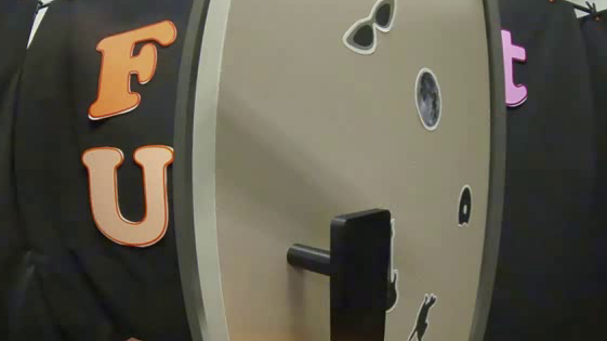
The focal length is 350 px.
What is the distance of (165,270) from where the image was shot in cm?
86.9

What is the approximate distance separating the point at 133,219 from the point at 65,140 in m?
0.363

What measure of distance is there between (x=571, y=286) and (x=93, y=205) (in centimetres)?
149.1

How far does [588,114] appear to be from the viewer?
2.824ft

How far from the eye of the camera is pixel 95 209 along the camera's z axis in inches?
34.77

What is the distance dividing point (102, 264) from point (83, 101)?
535 millimetres

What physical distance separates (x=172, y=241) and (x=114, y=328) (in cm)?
43.9

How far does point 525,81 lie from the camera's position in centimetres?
89.1

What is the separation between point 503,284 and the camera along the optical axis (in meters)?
0.888

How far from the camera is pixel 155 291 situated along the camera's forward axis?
2.883 feet

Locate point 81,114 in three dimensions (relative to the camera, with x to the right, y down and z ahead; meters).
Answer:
(-0.646, -0.202, 0.870)

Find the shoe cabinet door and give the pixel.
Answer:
[313, 130]

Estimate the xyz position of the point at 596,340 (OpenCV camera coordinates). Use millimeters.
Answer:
(923, 610, 715)

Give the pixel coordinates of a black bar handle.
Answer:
(361,282)

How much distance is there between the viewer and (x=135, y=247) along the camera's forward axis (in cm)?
87.6

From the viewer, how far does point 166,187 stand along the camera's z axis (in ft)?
2.815
